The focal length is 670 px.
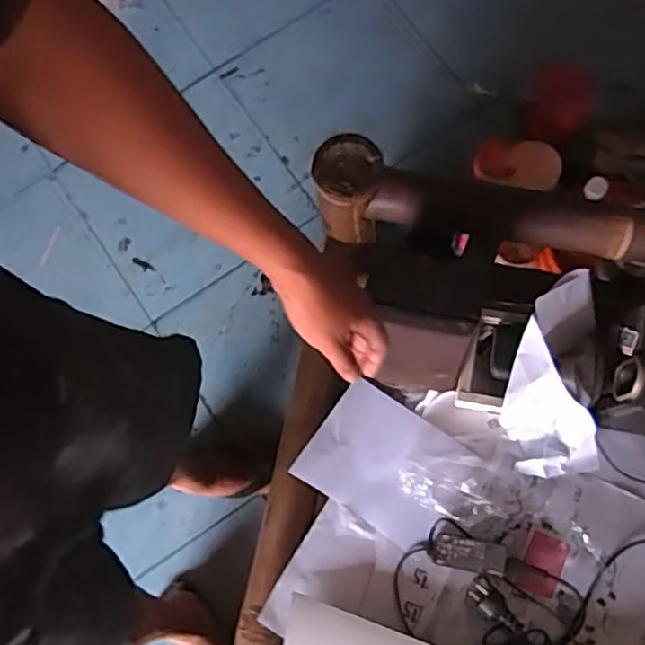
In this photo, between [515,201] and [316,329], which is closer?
[316,329]

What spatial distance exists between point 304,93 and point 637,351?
0.969m

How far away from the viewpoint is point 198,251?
53.30 inches

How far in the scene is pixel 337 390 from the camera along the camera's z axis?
908mm

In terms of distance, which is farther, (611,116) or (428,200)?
(611,116)

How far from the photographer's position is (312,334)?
1.754ft

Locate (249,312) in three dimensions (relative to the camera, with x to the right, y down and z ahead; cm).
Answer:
(-13.9, -1.5, 132.7)

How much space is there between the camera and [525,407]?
0.830m

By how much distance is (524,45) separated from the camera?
142.7 cm

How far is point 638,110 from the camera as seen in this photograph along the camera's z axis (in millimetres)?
1333

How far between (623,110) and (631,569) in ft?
3.119

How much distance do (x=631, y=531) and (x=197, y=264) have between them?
919 mm

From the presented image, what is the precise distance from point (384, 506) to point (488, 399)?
0.645 ft

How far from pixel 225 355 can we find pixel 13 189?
1.882ft

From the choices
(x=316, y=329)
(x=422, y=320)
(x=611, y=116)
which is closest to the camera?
(x=316, y=329)

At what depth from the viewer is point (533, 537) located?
2.700 ft

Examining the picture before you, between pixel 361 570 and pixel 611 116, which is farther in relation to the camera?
pixel 611 116

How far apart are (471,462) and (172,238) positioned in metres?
0.782

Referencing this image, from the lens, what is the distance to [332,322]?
20.86 inches

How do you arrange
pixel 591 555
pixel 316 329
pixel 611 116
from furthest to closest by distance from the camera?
pixel 611 116 → pixel 591 555 → pixel 316 329

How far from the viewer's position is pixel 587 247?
2.731 ft

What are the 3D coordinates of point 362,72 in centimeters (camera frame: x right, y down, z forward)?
(8.8, -51.2, 145.3)

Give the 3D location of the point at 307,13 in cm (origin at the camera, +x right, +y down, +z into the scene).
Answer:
(-2.6, -65.4, 152.2)
